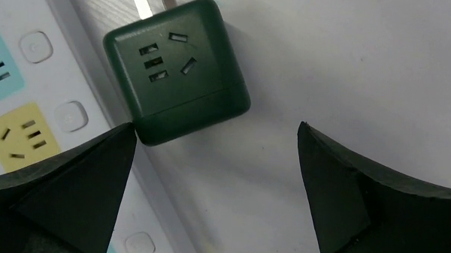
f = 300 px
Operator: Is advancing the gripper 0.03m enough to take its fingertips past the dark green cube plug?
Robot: yep
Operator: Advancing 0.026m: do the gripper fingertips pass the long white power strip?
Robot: yep
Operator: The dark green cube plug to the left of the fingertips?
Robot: yep
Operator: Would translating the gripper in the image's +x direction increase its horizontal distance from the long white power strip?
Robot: yep
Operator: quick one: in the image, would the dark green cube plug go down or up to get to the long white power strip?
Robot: down
